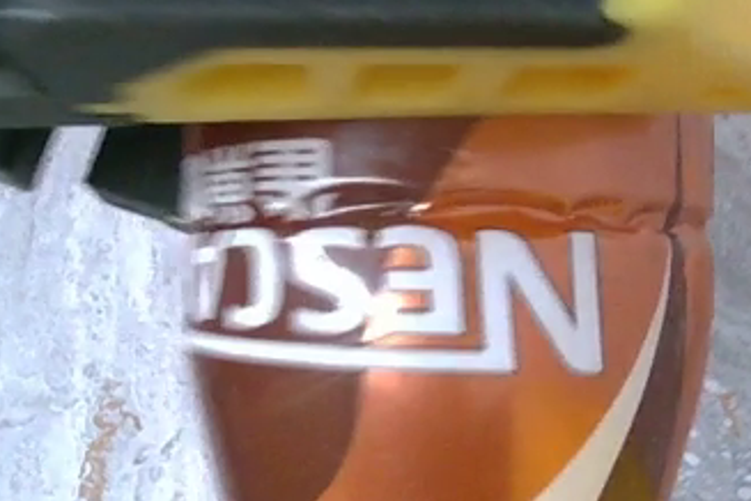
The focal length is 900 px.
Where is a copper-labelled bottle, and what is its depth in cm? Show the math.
Pixel: (451, 315)
Edges: (214, 448), (683, 448)
Apparent size = 683 − 214 = 469 px
Physical size ≈ 4.1 cm
Distance = focal length × physical size / apparent size = 900 × 4.1 / 469 = 7.9 cm
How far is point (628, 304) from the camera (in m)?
0.075
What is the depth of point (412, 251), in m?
0.073
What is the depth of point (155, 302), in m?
0.338
